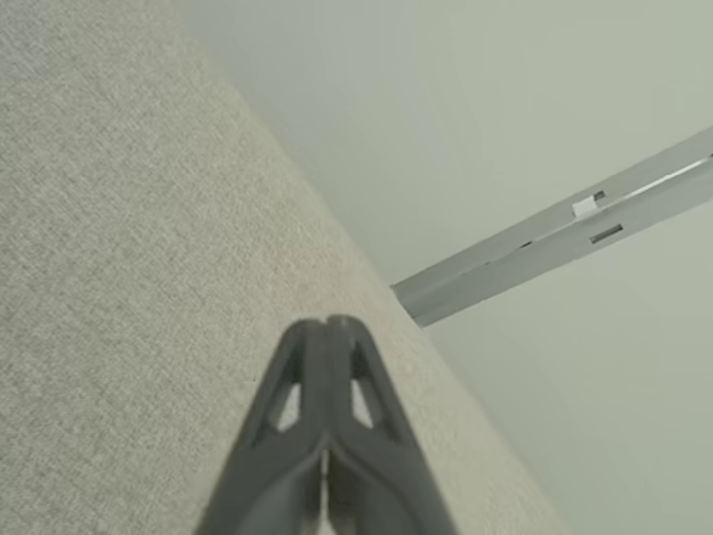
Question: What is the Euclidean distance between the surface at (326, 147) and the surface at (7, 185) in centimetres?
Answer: ~51.6 cm

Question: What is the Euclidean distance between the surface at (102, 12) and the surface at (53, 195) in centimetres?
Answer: ~12.1 cm

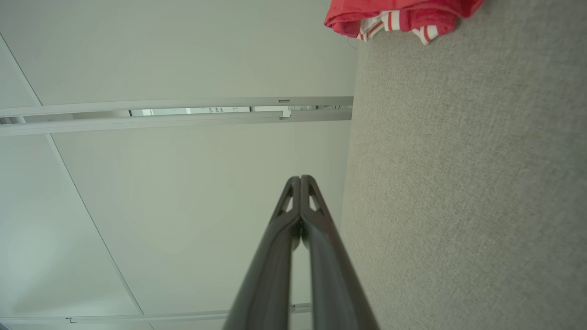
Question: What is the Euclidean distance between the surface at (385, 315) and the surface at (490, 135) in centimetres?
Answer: ~25.5 cm

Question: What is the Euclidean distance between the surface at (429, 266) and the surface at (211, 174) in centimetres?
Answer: ~74.2 cm

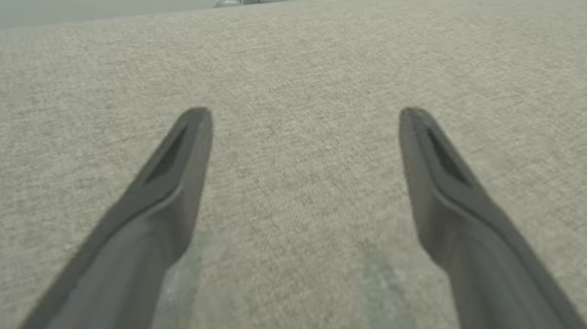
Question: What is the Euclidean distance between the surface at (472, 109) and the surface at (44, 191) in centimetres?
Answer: ~15.4 cm

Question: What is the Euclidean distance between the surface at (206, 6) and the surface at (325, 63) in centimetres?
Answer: ~43.5 cm

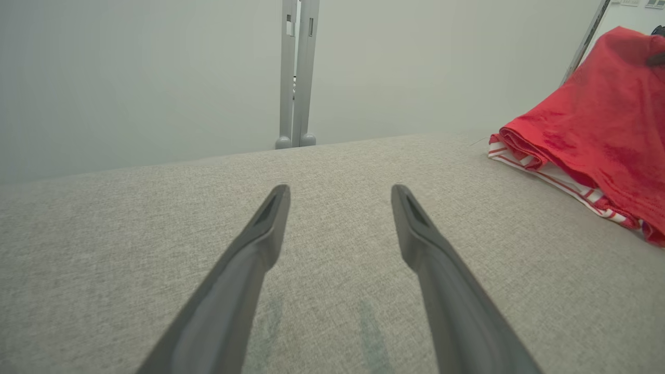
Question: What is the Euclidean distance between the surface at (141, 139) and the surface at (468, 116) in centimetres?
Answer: ~98.3 cm

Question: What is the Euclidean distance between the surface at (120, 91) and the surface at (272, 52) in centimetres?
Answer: ~28.9 cm

